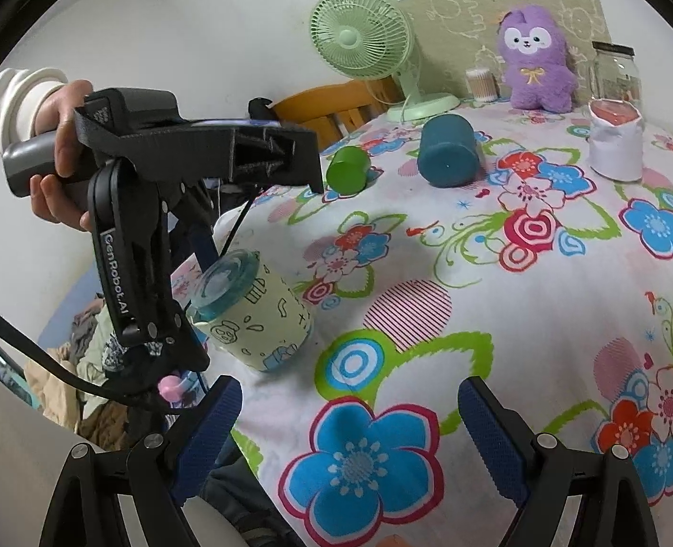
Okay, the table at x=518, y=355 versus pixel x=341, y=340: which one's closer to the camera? The table at x=518, y=355.
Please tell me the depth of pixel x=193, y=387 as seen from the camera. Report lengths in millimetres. 709 mm.
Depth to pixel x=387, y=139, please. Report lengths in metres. 0.484 m.
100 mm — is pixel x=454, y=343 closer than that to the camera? No.
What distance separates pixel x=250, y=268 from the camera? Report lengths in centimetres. 17.6 cm.
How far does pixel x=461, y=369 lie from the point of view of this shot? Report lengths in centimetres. 14.3 cm.
